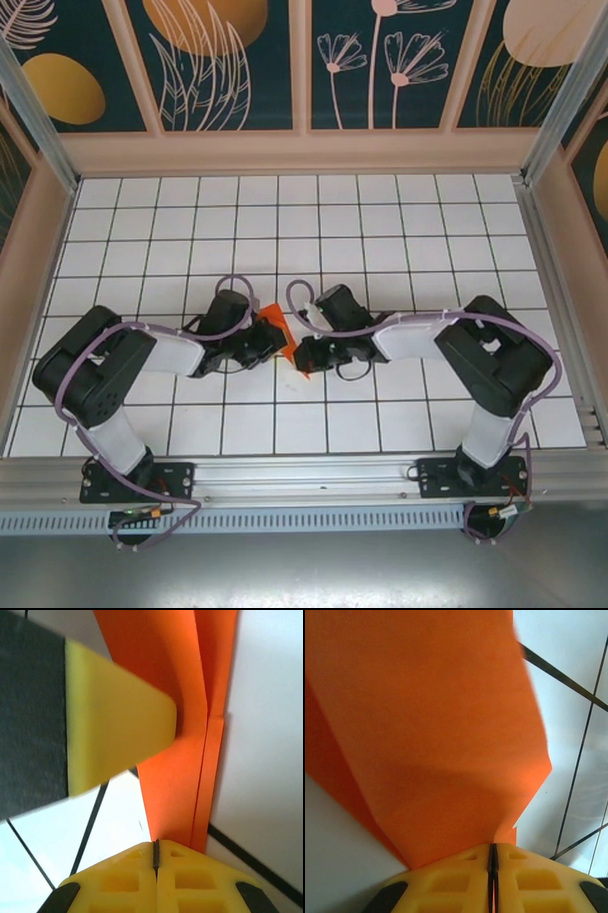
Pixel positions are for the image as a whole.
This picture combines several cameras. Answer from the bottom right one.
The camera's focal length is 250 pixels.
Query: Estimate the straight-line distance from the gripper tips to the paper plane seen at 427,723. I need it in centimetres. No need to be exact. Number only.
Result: 6
